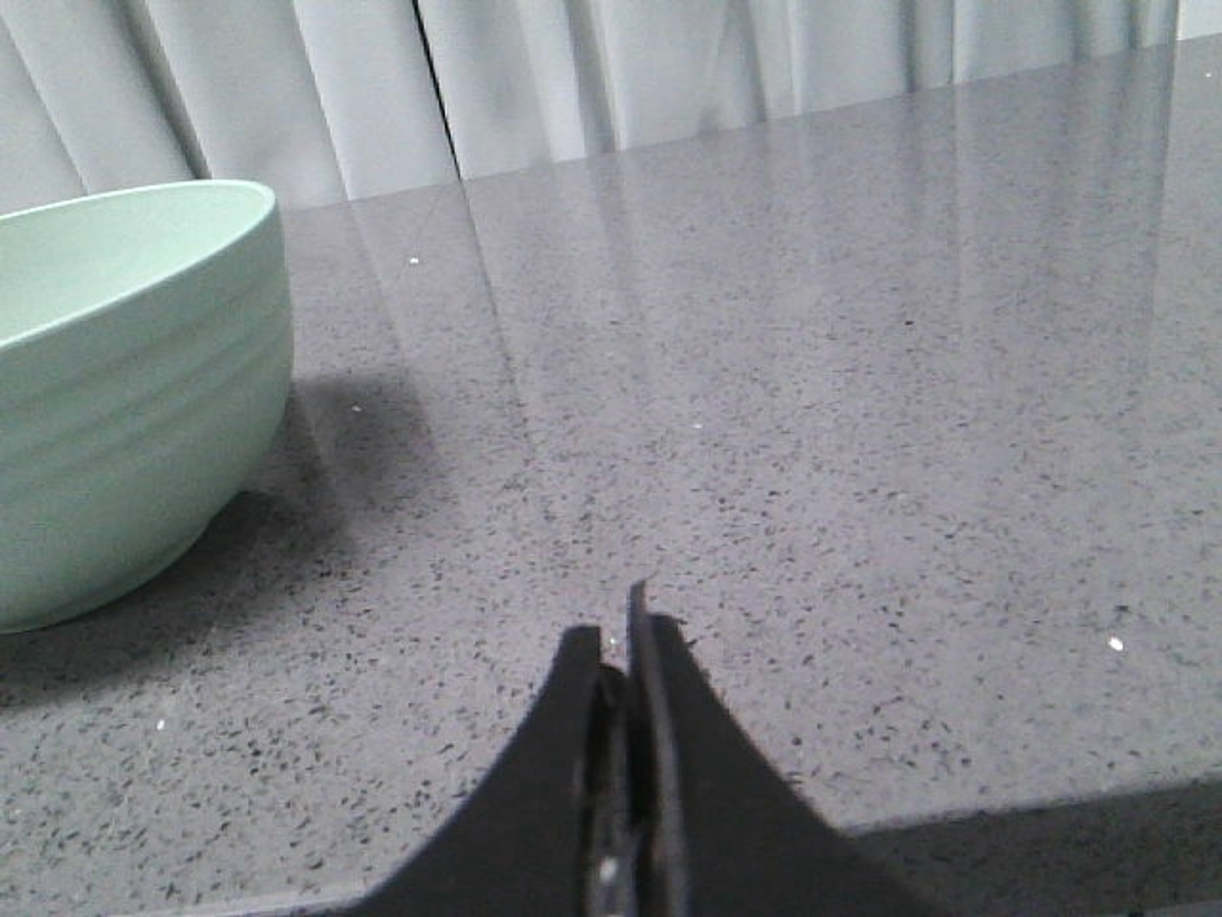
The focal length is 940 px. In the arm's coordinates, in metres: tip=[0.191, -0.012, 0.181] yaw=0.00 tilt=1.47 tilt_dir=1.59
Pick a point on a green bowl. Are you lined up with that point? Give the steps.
Green bowl: pixel (125, 383)
Going straight down, the gripper lands: below the image
Error right in the image ≈ -0.121 m
Error up in the image ≈ 0.123 m
Image right, in the arm's axes = (cos(yaw), sin(yaw)) = (cos(0.00), sin(0.00)) = (1.000, 0.000)
Image up, in the arm's axes = (-sin(yaw), cos(yaw)) = (0.000, 1.000)
Move = error right × image right + error up × image up = -0.121 × (1.000, 0.000) + 0.123 × (0.000, 1.000) = (-0.121, 0.123) m
Target = tip + move = (0.191, -0.012) + (-0.121, 0.123) = (0.070, 0.111) m
Length of the move = √((-0.121)² + 0.123²) = 0.173 m
Lined up (within 0.02 m)? 0.173 ≥ 0.02, so no
